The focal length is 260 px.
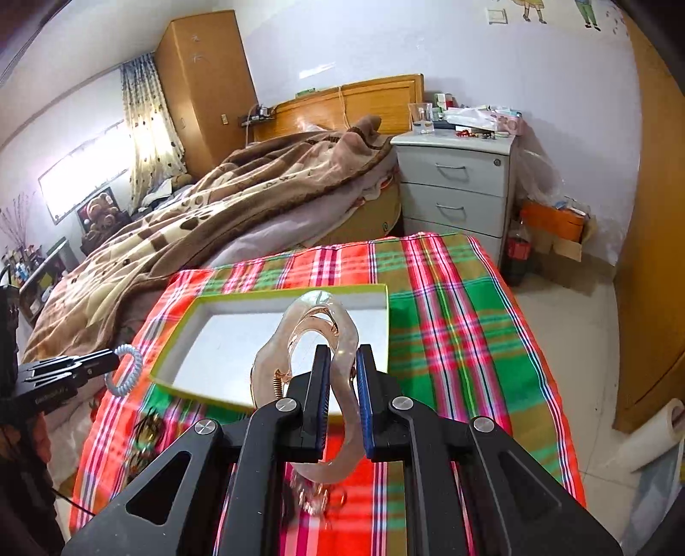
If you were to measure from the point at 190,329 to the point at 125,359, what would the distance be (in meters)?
0.157

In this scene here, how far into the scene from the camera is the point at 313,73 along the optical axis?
128.0 centimetres

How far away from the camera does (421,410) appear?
71mm

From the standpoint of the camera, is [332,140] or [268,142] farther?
[268,142]

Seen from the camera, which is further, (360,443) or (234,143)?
(234,143)

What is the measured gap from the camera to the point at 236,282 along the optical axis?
0.415m

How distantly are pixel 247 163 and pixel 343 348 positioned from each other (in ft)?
4.900

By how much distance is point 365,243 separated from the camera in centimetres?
41.1

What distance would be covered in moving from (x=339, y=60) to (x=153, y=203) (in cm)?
191.5

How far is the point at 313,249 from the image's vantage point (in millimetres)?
425

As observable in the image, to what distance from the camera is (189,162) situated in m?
2.014

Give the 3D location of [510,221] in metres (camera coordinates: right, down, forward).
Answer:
(0.642, -0.250, 0.829)

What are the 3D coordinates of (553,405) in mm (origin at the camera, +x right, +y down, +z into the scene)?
(193, 107, 162)

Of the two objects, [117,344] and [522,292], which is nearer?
[117,344]

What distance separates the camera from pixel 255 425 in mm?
64

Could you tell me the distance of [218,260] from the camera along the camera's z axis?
1.937ft

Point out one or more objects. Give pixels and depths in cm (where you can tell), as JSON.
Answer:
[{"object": "wooden wardrobe", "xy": [655, 257]}, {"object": "box", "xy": [273, 294], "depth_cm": 33.1}, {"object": "hair tie", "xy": [129, 368]}]

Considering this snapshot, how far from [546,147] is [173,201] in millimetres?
2121
